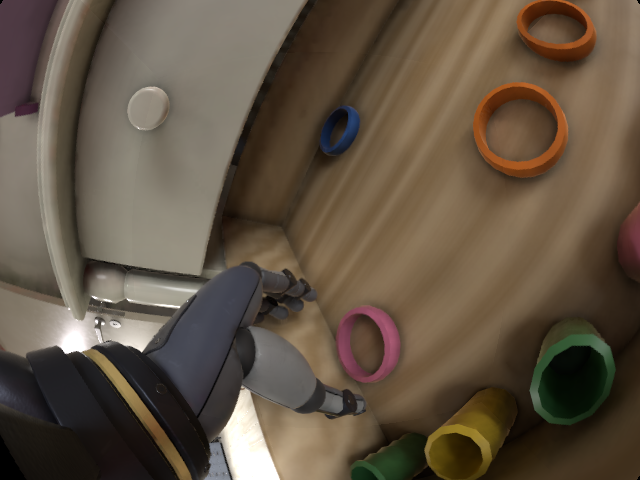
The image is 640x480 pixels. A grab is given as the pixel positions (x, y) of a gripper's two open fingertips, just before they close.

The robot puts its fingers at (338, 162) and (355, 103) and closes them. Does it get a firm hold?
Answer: Yes

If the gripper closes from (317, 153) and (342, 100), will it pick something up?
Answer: No

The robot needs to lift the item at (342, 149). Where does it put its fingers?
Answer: [[327, 160], [356, 104]]

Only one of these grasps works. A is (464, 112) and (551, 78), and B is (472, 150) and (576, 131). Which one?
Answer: B

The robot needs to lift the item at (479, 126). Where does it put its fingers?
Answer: [[470, 150], [572, 114]]

